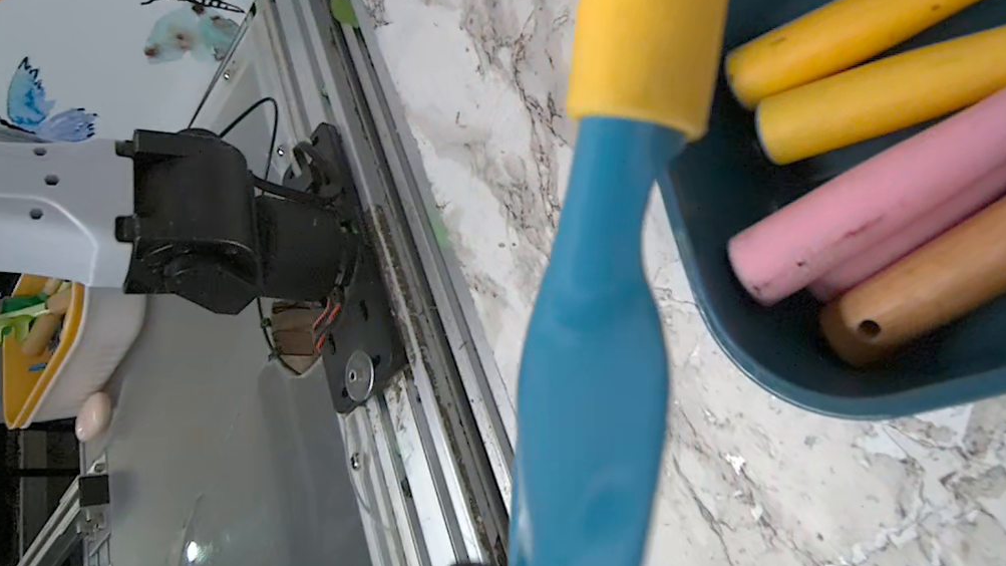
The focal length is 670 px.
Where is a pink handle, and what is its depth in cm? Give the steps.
Pixel: (898, 199)
Edges: (888, 149), (938, 234)
Size in the image = √((938 − 888)² + (234 − 149)²) = 99 px
Actual size ≈ 3.1 cm
Distance from the camera = focal length × actual size ÷ size in the image = 670 × 3.1 ÷ 99 = 21.0 cm
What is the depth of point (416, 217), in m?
0.44
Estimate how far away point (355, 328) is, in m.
0.45
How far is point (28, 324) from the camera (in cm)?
77.8
